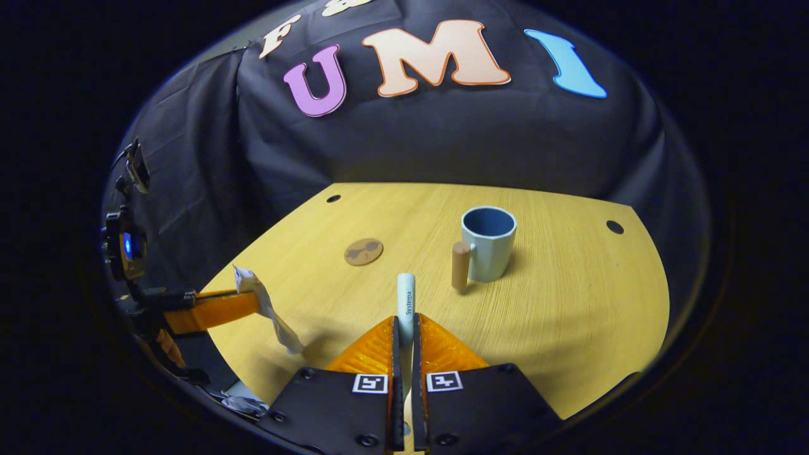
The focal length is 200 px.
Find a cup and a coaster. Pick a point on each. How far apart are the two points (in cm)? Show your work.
Cup: pixel (481, 251), depth ≈ 25.3 cm
Coaster: pixel (363, 250), depth ≈ 40.9 cm
Offset across the image ≈ 18.7 cm
Depth offset = 40.9 - 25.3 = 15.6 cm
Distance = √(offset across the image² + depth offset²) = √(18.7² + 15.6²) = 24.4 cm
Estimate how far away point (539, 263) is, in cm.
28.7
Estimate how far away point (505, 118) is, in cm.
38.4
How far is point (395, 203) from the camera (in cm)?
57.0
